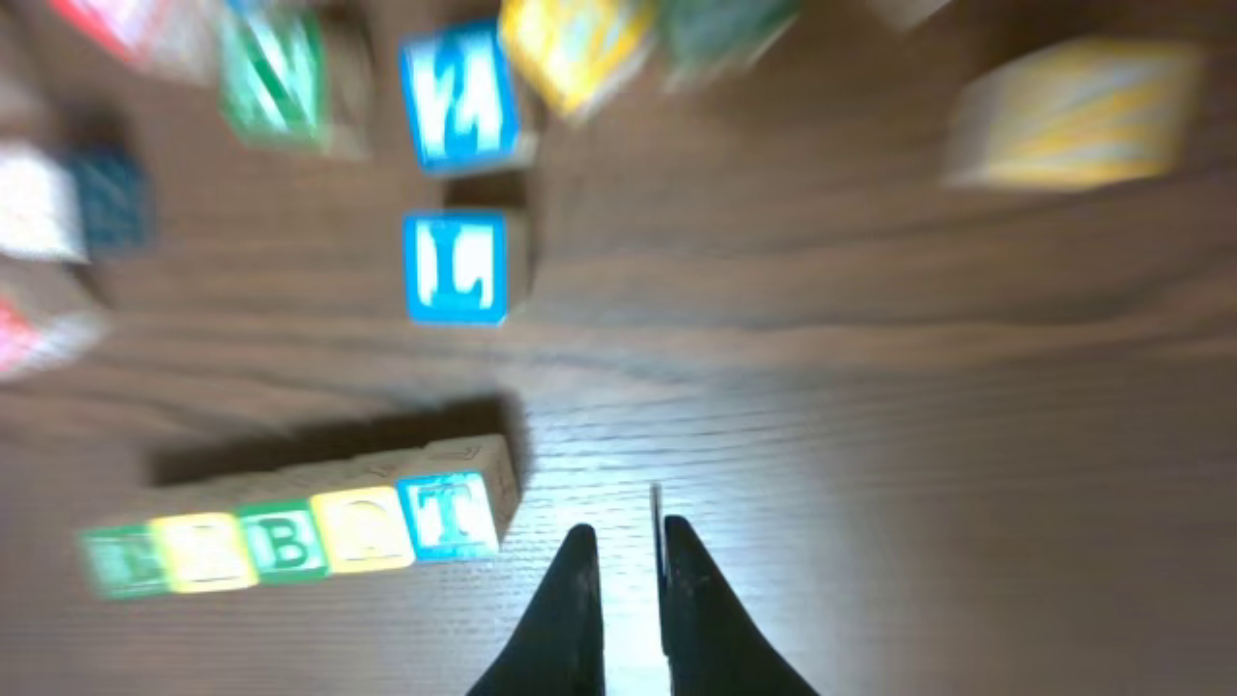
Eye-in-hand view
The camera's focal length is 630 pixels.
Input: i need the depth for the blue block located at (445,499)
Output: Looks like 20.5cm.
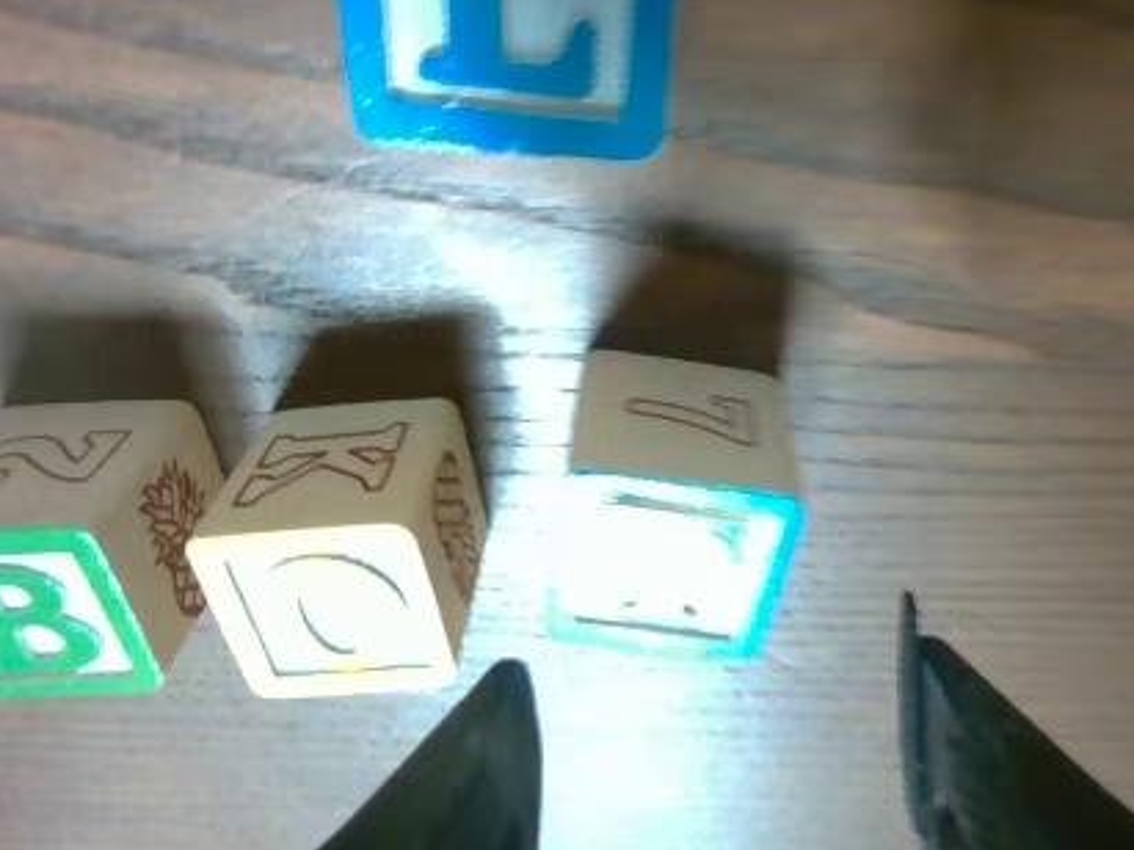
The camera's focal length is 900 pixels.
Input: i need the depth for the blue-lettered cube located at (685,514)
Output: Looks like 11.1cm.
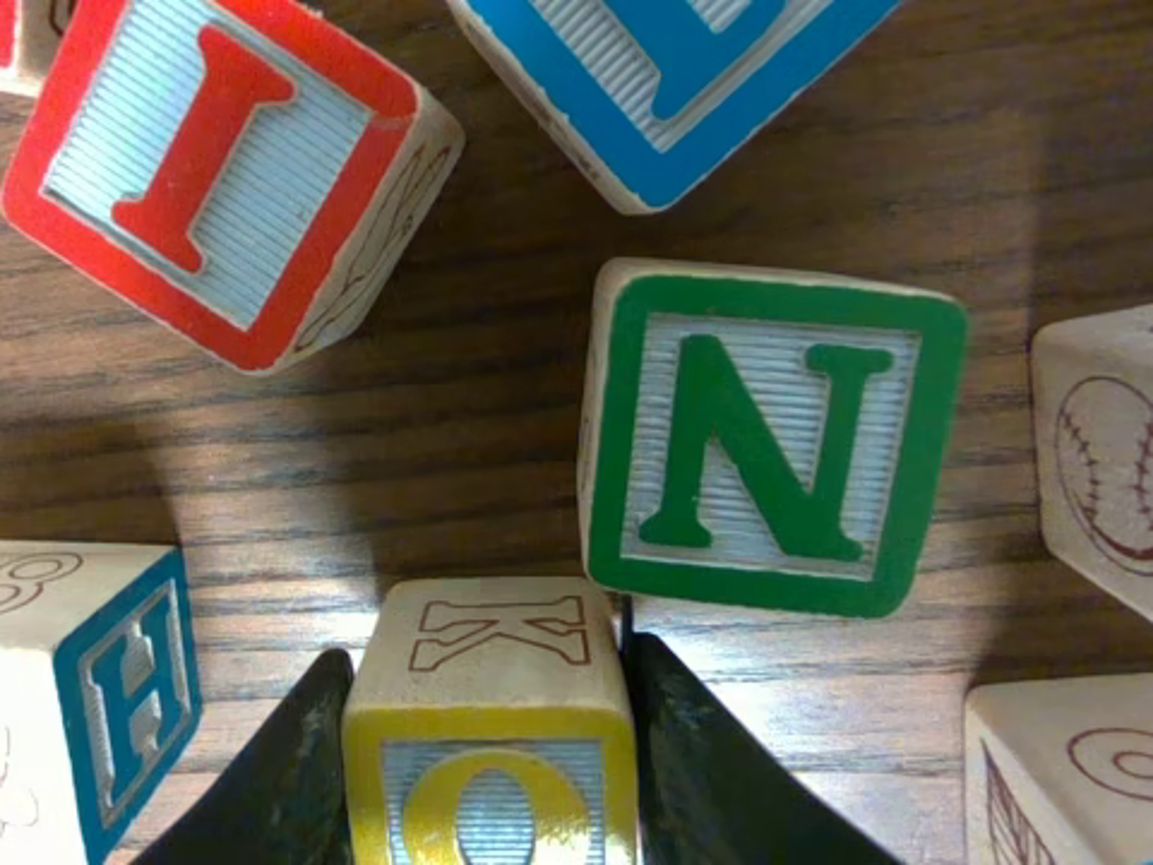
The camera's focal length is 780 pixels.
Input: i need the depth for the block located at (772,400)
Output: Looks like 6.7cm.
